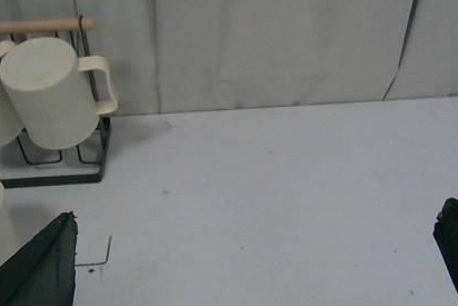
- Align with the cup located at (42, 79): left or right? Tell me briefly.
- The answer is left.
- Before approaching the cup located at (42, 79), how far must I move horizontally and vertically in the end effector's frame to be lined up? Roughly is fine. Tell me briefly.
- Shift 16 centimeters left and 11 centimeters down.
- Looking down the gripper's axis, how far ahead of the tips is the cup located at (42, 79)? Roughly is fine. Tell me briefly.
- Estimated 30 centimeters.
